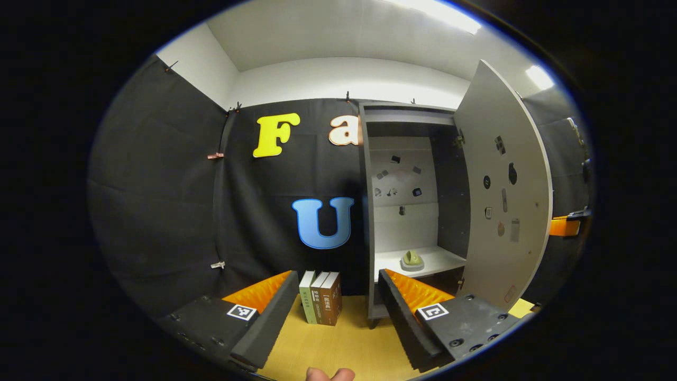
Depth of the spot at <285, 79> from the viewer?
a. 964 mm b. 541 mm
a
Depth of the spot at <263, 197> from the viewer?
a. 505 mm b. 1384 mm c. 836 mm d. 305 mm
c
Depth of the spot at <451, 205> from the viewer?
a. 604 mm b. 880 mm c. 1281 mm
a
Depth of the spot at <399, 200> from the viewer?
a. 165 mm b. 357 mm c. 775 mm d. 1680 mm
c
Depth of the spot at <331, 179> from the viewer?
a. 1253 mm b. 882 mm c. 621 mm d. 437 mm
b
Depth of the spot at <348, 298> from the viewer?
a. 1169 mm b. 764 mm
b
